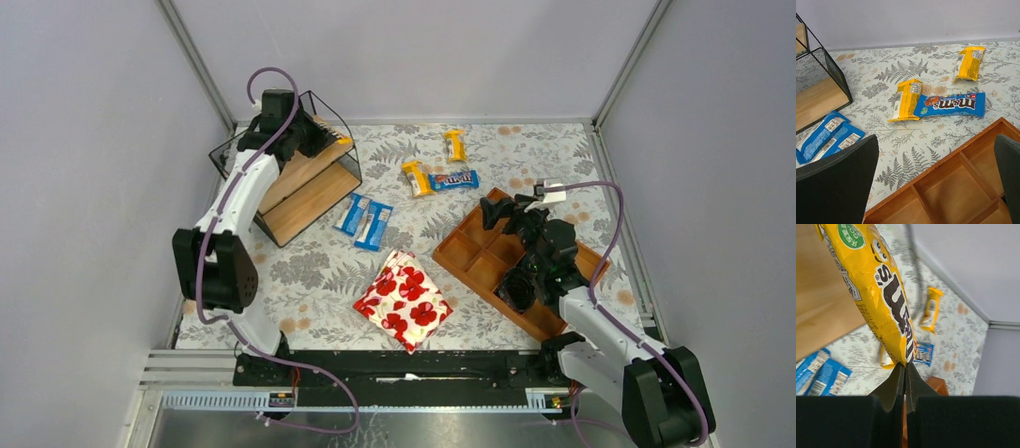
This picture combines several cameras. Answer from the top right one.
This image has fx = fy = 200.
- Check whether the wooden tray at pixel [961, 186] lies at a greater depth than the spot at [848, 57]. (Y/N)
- N.
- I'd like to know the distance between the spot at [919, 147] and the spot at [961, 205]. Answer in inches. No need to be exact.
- I'd say 5 in.
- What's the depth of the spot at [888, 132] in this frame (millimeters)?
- Somewhere near 432 mm.
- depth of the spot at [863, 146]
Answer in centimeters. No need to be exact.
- About 12 cm from the camera.
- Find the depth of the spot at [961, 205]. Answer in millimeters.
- Maybe 283 mm.
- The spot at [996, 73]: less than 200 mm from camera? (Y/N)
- N.
